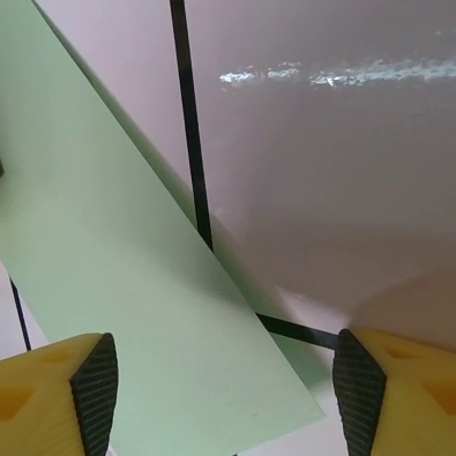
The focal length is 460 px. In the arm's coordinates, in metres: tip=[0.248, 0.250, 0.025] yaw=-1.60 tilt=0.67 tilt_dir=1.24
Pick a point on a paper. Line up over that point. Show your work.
Paper: pixel (113, 240)
Going straight down, the gripper lands at: (264, 323)
Gap right in the image ≈ -0.049 m
Gap up in the image ≈ 0.010 m
Image right, in the arm's axes = (cos(yaw), sin(yaw)) = (cos(-1.60), sin(-1.60)) = (-0.029, -1.000)
Image up, in the arm's axes = (-sin(yaw), cos(yaw)) = (1.000, -0.029)
Move = gap right × image right + gap up × image up = -0.049 × (-0.029, -1.000) + 0.010 × (1.000, -0.029) = (0.011, 0.049) m
New position = tip + move = (0.248, 0.250) + (0.011, 0.049) = (0.259, 0.299) m
Length of the move = √(0.011² + 0.049²) = 0.050 m
Lined up before the move (within 0.02 m)? 0.050 ≥ 0.02, so no
